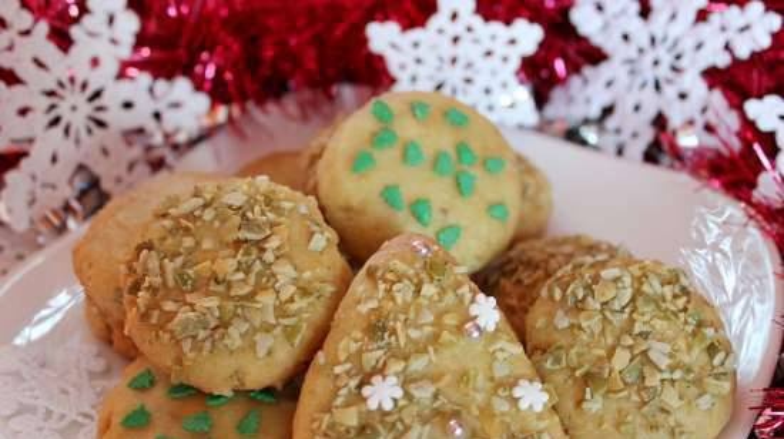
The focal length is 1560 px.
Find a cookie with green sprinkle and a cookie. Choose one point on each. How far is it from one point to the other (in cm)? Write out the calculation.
Cookie with green sprinkle: at (419, 177), depth ≈ 41.3 cm
Cookie: at (234, 285), depth ≈ 37.6 cm
Offset in the image plane ≈ 5.3 cm
Depth offset = 41.3 − 37.6 = 3.7 cm
Distance = √(offset in the image plane² + depth offset²) = √(5.3² + 3.7²) = 6.5 cm
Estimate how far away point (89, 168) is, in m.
0.489
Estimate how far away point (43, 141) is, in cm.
47.7
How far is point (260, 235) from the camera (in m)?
0.383
